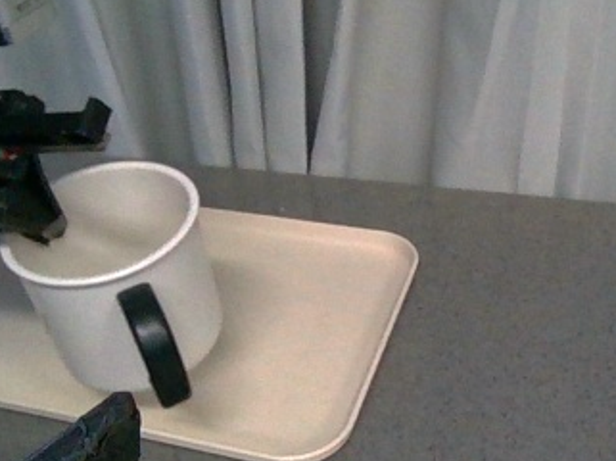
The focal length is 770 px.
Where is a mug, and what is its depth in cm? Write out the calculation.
Position in the image: (121, 291)
Endpoints: (49, 333), (202, 242)
Apparent size = √((202 - 49)² + (333 - 242)²) = 178 px
Actual size ≈ 8.9 cm
Depth = focal length · actual size / apparent size = 770 · 8.9 / 178 = 38.5 cm
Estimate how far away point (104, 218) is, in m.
0.427
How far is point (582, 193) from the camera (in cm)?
62.6
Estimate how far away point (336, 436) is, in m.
0.406
